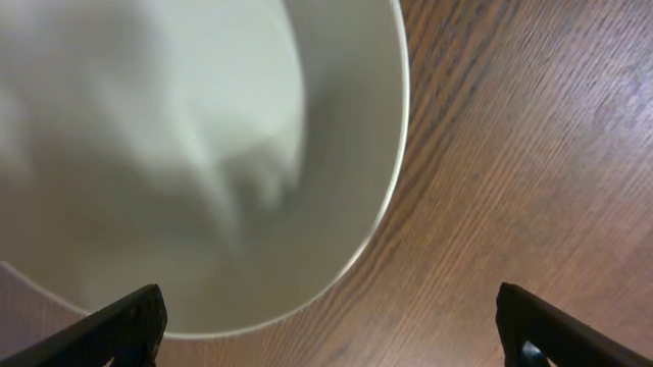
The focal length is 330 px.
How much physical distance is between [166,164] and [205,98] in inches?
1.67

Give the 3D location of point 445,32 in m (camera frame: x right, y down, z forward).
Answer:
(0.049, -0.061, 0.133)

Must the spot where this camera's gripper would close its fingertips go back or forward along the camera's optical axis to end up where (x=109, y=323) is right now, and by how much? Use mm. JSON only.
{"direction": "back", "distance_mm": 23}

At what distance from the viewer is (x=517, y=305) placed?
3.30 inches

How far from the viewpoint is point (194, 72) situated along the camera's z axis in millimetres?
152

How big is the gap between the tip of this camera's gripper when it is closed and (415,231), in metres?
0.086

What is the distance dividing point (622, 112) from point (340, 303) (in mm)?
158

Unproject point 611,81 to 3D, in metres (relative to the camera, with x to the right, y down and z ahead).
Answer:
(0.114, -0.040, 0.130)

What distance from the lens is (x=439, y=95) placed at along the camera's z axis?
5.59 inches

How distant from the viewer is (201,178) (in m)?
0.171

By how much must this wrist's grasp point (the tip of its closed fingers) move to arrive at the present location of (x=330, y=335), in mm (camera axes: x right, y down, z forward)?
(4, 57, 102)

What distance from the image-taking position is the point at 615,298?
6.44 inches

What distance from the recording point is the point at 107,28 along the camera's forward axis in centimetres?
14.9

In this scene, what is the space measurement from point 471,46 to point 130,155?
170 millimetres

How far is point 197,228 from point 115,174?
5.1 centimetres

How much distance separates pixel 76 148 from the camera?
169 millimetres

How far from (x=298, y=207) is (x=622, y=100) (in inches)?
5.72

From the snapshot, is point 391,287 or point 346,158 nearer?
point 346,158

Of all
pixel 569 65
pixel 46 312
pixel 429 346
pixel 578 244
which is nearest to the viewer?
pixel 569 65

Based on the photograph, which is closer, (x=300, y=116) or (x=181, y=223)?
(x=300, y=116)

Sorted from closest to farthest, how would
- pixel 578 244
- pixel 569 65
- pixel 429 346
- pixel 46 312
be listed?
pixel 569 65 < pixel 578 244 < pixel 429 346 < pixel 46 312

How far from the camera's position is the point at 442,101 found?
143mm

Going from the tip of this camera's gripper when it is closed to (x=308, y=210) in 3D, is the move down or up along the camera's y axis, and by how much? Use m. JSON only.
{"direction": "up", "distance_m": 0.021}

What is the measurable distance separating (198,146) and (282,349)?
135mm

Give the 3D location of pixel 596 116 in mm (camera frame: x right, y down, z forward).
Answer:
(113, -27, 136)

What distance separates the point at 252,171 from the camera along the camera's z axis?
166 mm

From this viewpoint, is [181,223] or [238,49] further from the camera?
[181,223]
